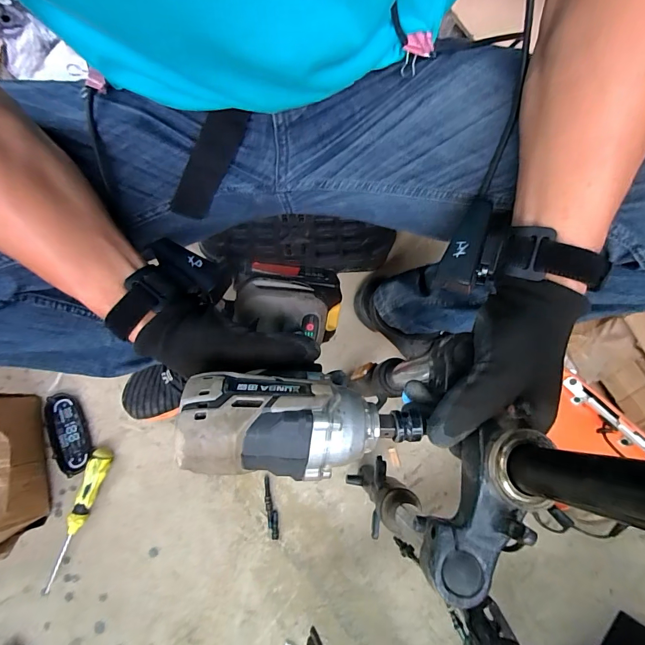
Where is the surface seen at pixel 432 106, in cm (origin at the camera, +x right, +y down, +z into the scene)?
(9.2, -18.1, 31.6)

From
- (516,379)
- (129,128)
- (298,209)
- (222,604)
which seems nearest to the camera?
(516,379)

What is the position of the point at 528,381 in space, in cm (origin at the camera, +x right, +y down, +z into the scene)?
(13.2, 3.8, 24.2)

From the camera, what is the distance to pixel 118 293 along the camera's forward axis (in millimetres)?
279

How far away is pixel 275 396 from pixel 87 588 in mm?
579

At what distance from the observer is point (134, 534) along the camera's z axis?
582 millimetres

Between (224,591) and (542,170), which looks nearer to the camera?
(542,170)

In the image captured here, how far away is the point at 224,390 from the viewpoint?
0.231m

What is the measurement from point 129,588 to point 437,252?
0.723 m

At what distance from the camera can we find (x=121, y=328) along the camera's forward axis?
28.0cm

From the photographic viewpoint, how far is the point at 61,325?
36.7cm

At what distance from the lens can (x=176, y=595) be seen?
22.24 inches

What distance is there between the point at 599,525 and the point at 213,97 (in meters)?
0.694

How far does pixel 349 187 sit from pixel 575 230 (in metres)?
0.196

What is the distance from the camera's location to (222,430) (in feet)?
0.715

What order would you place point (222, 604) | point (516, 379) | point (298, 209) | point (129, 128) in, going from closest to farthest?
point (516, 379) → point (129, 128) → point (298, 209) → point (222, 604)

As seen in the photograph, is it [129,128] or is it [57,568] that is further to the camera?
[57,568]

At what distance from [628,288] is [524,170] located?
0.139 m

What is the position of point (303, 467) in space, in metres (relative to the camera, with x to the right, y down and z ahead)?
(-0.012, 0.091, 0.239)

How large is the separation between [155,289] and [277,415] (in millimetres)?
141

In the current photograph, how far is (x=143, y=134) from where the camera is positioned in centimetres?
32.0

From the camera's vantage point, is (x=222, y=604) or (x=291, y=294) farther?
(x=222, y=604)

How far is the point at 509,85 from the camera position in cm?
29.8
